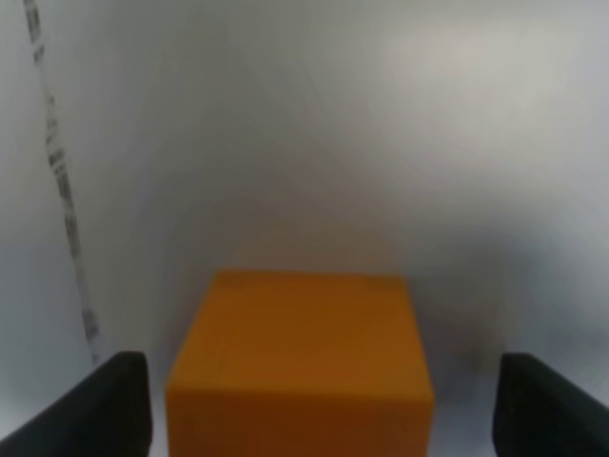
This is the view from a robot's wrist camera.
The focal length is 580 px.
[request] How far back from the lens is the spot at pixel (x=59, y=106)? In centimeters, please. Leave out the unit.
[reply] 10.6
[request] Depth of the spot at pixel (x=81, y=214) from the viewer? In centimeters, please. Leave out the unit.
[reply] 11.4
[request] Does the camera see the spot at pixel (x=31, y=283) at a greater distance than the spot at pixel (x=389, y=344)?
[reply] yes
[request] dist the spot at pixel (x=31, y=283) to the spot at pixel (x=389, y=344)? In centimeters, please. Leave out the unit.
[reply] 7.5
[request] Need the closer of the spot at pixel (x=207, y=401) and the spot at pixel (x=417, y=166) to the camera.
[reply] spot at pixel (x=207, y=401)
